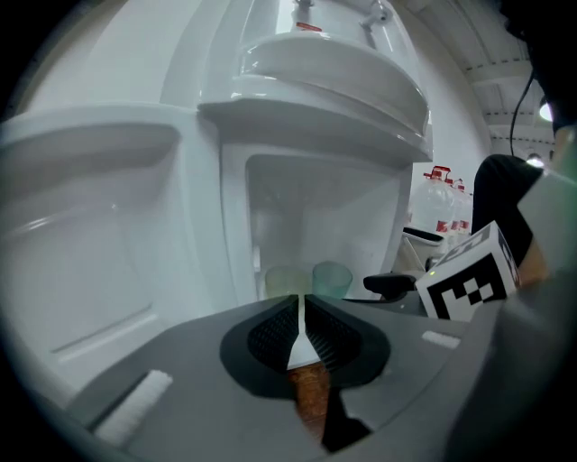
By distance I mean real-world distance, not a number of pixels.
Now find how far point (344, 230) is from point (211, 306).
12.7 in.
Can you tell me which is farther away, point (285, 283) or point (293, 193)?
Point (293, 193).
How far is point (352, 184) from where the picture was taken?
11.0 in.
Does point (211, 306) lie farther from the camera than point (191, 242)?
Yes.
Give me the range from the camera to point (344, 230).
13.4 in.
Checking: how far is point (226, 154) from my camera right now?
4.5 in.
